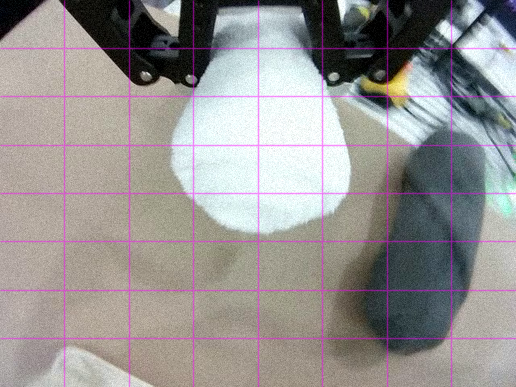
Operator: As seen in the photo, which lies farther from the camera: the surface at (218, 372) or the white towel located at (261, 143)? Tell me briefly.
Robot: The surface at (218, 372) is further.
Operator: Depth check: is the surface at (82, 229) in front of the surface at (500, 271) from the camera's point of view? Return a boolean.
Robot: True
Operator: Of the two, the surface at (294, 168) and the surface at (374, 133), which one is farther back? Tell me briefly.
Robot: The surface at (374, 133) is further away.
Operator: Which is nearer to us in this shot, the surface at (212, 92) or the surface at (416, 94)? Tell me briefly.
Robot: I'd say the surface at (212, 92).
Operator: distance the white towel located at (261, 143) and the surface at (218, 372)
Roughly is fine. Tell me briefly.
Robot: Roughly 170 mm in a straight line.
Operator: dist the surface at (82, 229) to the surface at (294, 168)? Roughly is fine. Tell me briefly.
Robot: Roughly 174 mm in a straight line.
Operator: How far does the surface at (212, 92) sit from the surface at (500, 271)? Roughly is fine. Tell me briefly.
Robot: Just about 398 mm.
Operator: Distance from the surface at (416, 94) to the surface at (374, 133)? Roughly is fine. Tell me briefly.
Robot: About 363 mm.
